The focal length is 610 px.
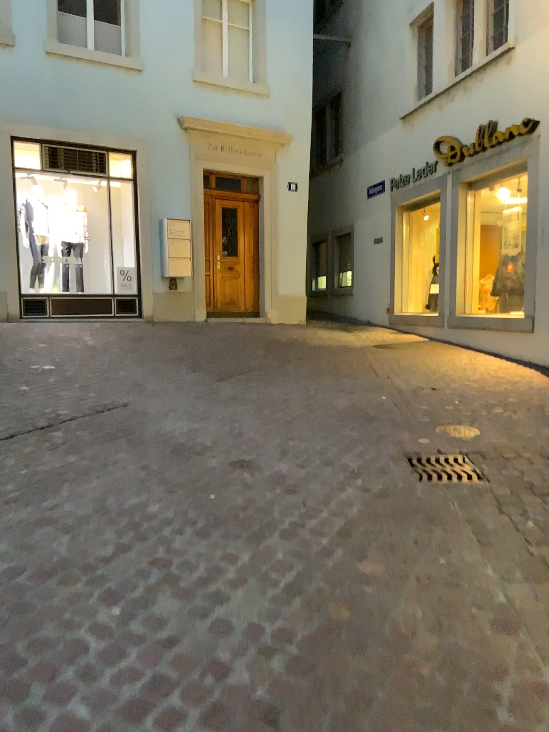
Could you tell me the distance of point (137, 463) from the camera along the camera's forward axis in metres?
3.41

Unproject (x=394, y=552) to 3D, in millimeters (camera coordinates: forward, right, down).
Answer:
(2527, 506, 809)

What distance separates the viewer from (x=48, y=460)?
3375 mm

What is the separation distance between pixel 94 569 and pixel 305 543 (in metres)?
0.86

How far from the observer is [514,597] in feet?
7.33

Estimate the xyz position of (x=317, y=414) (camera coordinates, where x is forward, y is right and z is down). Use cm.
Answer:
(476, 35, 44)

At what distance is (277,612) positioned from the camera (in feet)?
6.75

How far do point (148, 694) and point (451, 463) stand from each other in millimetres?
2477

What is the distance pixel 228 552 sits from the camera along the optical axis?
8.11ft

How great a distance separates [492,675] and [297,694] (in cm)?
60

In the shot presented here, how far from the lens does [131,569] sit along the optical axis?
229 cm

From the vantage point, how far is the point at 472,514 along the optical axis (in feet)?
9.55

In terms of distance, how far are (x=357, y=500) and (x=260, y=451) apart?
86 cm

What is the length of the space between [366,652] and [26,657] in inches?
40.2

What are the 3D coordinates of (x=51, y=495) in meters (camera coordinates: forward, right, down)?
(2.92, -1.07, 0.66)

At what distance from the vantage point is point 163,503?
9.53ft

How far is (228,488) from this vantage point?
3.12 metres
